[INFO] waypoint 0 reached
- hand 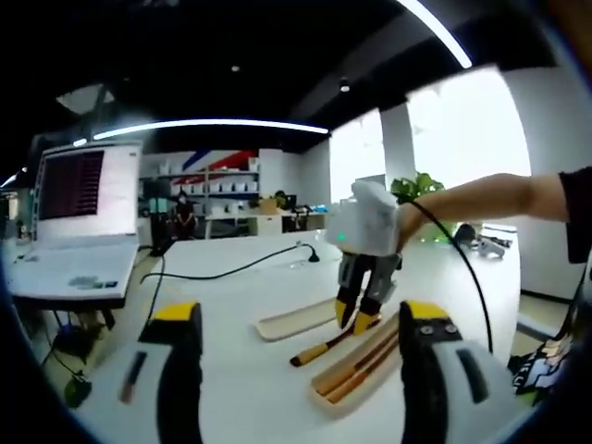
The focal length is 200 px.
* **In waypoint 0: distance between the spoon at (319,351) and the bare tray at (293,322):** 83mm
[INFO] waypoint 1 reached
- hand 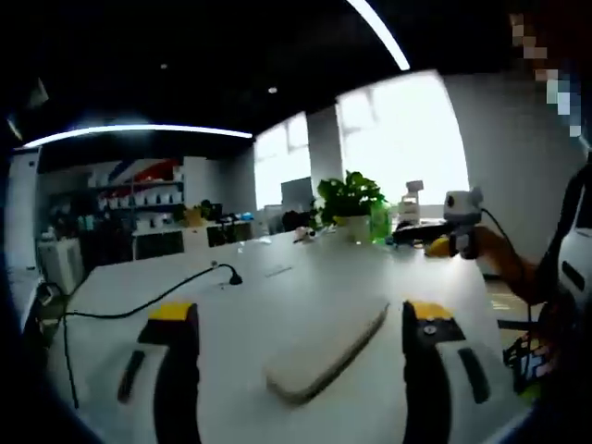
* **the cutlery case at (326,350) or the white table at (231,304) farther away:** The white table
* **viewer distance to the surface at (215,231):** 2993mm
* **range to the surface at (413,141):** 2060mm
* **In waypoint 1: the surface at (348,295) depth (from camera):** 387mm
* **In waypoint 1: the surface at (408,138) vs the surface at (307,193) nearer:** The surface at (408,138)
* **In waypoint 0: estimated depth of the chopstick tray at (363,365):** 175mm
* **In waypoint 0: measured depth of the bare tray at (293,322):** 285mm
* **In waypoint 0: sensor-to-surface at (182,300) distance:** 325mm
